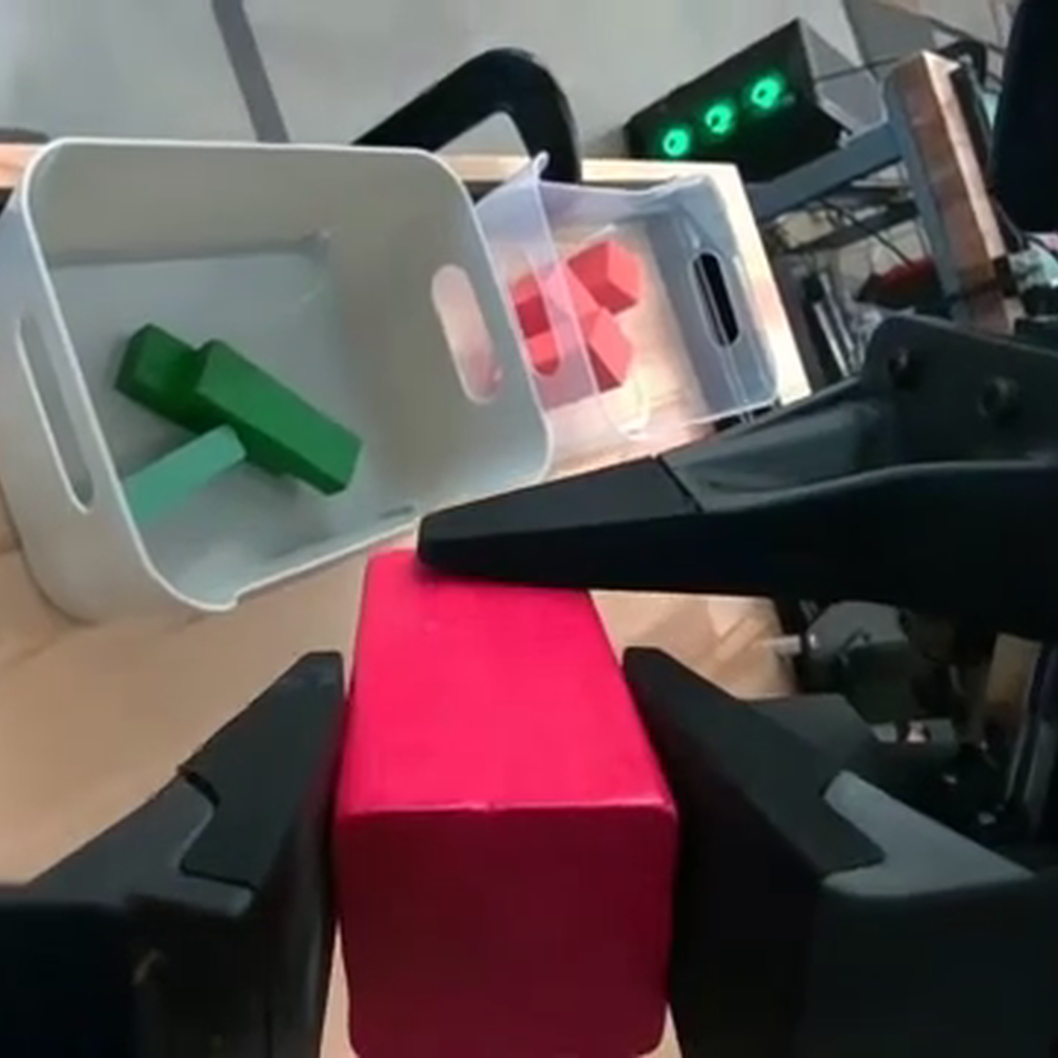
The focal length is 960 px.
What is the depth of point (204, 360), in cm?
34.2
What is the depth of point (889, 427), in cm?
14.4
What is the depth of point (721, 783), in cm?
7.6
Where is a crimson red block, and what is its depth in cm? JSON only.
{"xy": [504, 818], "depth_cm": 7.7}
